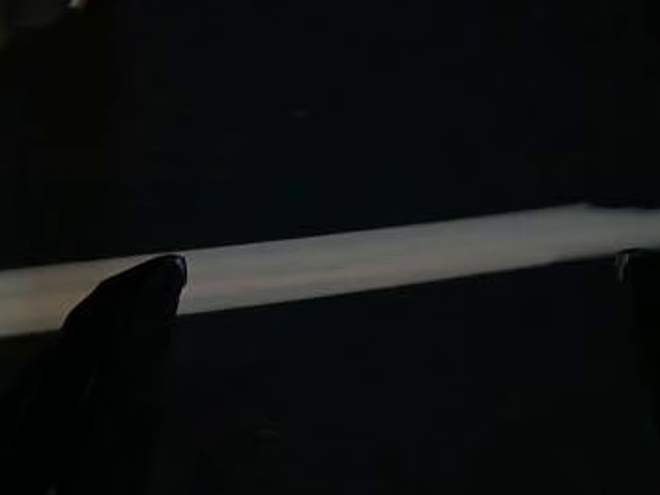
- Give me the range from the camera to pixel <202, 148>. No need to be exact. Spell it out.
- Five hundred seventy-two millimetres
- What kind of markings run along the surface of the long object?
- Faint lengthwise streaks
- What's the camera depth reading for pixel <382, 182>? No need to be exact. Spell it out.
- Six hundred three millimetres
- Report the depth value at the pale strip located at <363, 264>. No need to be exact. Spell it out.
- Six hundred forty millimetres
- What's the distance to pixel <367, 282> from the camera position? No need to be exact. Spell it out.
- Six hundred forty-eight millimetres
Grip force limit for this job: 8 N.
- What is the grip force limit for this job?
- 8 N
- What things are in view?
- A long pale strip and two dark gripper fingers
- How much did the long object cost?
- Can't tell from the photo
